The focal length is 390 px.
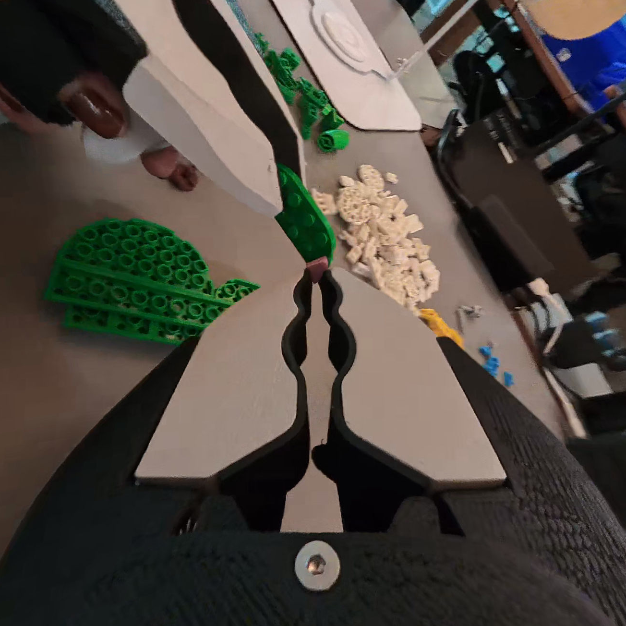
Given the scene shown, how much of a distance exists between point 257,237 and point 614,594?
0.711 feet

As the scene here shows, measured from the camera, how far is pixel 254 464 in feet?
0.223

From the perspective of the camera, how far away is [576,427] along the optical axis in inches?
14.81

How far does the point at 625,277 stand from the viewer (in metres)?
1.468

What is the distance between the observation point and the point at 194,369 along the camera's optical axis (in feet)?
0.286

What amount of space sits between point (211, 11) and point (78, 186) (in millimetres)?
105

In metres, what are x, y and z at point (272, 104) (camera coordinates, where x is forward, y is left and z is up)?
(0.128, 0.014, 0.071)

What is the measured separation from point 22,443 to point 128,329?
0.052 meters

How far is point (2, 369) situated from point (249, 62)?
0.138 m

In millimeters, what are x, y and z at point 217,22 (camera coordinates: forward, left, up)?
(123, 31, 96)

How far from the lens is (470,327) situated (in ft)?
1.152

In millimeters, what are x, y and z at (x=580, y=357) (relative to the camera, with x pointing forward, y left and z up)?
(412, -287, -47)

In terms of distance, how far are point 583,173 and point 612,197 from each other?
0.524 metres

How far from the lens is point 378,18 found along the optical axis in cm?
51.5

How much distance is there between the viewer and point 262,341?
9.4 cm

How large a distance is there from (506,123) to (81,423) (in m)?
0.574

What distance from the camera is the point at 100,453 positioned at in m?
0.070

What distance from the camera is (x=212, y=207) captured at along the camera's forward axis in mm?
225
